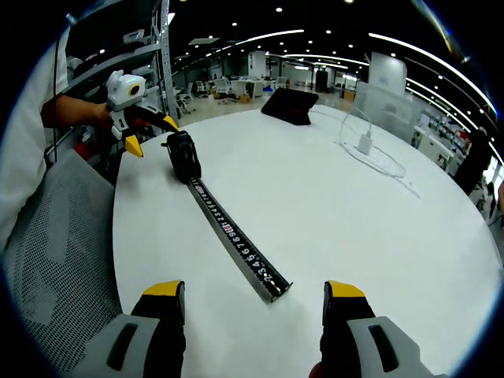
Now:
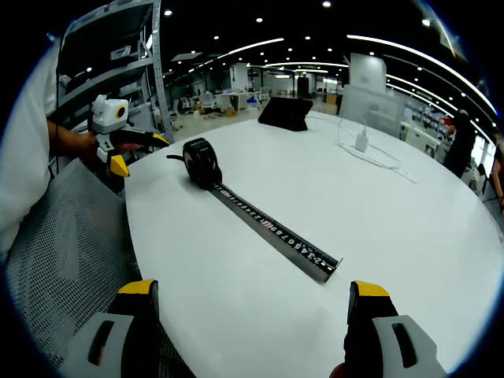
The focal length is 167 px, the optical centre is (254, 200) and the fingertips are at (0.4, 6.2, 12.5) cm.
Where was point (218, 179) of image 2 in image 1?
[196, 174]
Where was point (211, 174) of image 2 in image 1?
[191, 168]
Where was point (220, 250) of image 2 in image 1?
[180, 248]
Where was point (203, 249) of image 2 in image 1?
[167, 244]
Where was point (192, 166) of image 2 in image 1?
[175, 160]
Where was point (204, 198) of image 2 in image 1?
[181, 192]
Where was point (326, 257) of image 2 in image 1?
[277, 276]
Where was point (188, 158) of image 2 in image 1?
[169, 151]
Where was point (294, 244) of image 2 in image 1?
[247, 255]
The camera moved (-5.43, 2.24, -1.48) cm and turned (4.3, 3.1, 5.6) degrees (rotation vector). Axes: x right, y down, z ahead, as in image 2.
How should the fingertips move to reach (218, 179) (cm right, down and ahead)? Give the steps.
Match in image 1: (196, 174)
Lens distortion: small
Corrected for the turn = (196, 174) rotated by (-4.3, -3.1, -5.6) degrees = (184, 193)
Disparity in x = 184 - 218 = -34 px
Pixels from centre = 184 - 254 = -70 px
Depth = (focal length · move right - pixels from centre · move ahead) / disparity = (167 · (-5.43) - (-70) · (-1.48)) / (-34) = (-906.81 - 103.6) / (-34) = -1010.41 / (-34) = 29.7 cm
Right of the camera = (x - centre x) · depth / focal length = (218 - 254) · 29.7 / 167 = -6.4 cm
Down from the camera = (y - centre y) · depth / focal length = (179 - 200) · 29.7 / 167 = -3.7 cm
Offset = (right, down, depth) - fingertips = (-6.4, -3.7, 29.7) - (0.4, 6.2, 12.5) = (-6.8, -9.9, 17.2) cm
Would closing now pinch that exact spot? no
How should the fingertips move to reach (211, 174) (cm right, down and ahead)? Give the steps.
Match in image 1: (191, 168)
Lens distortion: too large to triangulate
Estimated depth ≈ 28.5 cm
Right of the camera ≈ -7.6 cm
Down from the camera ≈ -4.6 cm
Offset = (right, down, depth) - fingertips = (-7.6, -4.6, 28.5) - (0.4, 6.2, 12.5) = (-8.0, -10.8, 16.0) cm
Would closing now pinch that exact spot? no
